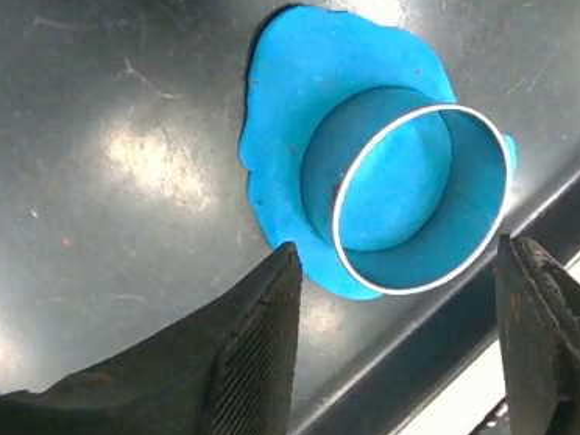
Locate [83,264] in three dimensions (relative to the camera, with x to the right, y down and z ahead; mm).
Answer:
(-63, 14, 225)

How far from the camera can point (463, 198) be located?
25.4 cm

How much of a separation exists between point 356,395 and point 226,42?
0.505 feet

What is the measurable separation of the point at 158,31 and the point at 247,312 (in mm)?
126

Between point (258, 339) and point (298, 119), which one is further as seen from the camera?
point (298, 119)

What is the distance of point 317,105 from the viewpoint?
0.23m

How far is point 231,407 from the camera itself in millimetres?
84

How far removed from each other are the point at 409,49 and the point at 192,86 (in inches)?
3.09

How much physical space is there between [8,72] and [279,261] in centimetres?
10.8

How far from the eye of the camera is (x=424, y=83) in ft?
0.80

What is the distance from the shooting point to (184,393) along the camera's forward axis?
0.07 metres

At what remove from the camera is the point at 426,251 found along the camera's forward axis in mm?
254

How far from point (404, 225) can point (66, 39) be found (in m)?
0.14

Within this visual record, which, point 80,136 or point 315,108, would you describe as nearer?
point 80,136

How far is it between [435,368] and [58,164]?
0.16 metres

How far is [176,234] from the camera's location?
233mm

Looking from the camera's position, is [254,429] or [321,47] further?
[321,47]

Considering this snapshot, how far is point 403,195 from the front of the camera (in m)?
0.26

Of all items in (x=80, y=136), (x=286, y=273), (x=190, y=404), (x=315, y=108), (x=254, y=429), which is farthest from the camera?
(x=315, y=108)

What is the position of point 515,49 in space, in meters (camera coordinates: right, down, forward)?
(0.090, -0.068, 0.257)

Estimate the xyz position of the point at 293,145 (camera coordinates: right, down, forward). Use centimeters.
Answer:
(0.2, -2.5, 23.1)

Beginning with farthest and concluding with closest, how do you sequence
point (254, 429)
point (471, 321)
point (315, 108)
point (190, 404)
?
point (471, 321) > point (315, 108) > point (254, 429) > point (190, 404)

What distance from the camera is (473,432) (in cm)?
33.6
